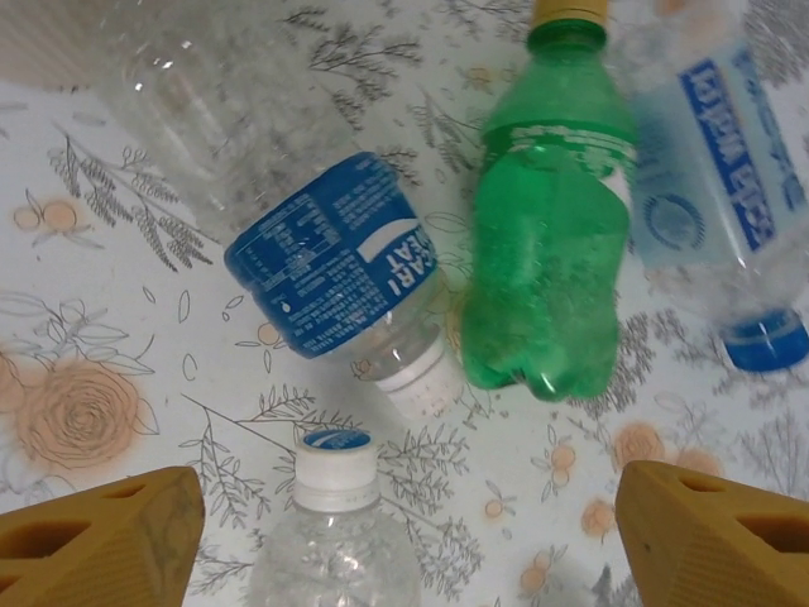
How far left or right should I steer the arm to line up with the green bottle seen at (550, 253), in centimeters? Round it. 5 cm to the right.
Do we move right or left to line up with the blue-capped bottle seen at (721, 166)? Right.
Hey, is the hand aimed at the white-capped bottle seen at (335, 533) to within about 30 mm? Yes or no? No.
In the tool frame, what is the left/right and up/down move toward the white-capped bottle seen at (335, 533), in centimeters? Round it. 2 cm to the left, then 7 cm down.
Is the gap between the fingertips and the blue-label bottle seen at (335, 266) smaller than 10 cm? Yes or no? Yes.
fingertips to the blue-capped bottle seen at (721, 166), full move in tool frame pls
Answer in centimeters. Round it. 12 cm to the right, then 4 cm up, then 12 cm forward.
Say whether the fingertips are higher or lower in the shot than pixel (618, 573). Higher.
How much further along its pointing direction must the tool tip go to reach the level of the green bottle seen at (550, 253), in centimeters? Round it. 10 cm.
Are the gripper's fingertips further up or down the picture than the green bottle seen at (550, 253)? Down.
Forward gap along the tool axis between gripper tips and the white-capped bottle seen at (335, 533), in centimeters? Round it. 5 cm.
